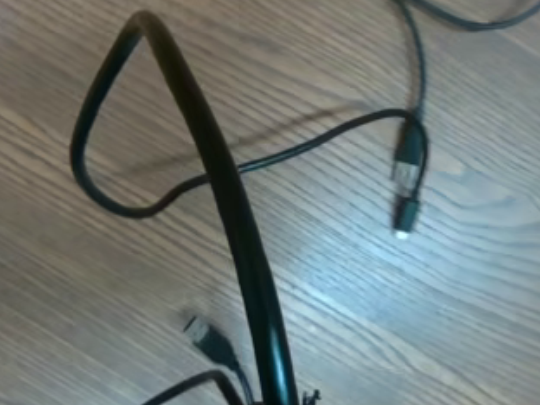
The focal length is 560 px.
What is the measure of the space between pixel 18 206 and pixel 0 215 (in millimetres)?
12

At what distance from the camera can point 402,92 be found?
0.373m

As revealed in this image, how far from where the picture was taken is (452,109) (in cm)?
37.4

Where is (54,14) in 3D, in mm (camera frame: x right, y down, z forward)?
(-136, -118, 367)

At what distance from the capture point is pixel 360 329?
37.0cm

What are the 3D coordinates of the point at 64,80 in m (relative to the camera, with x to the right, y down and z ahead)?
(-0.130, -0.077, 0.367)

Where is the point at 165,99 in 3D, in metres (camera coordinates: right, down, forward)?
(-0.067, -0.066, 0.369)

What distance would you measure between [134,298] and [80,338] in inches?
1.70

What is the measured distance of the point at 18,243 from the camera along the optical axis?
1.197 ft

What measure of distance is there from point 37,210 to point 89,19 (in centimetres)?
12.5

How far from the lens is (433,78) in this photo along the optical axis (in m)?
0.374

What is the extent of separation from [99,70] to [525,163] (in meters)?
0.287

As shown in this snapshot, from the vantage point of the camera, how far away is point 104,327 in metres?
0.365

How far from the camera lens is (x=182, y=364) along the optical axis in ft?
1.203

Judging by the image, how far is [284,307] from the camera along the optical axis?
0.369m

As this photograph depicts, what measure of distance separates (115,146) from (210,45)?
89 millimetres

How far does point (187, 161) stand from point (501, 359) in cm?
25.0

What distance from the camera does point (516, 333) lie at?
1.225 feet
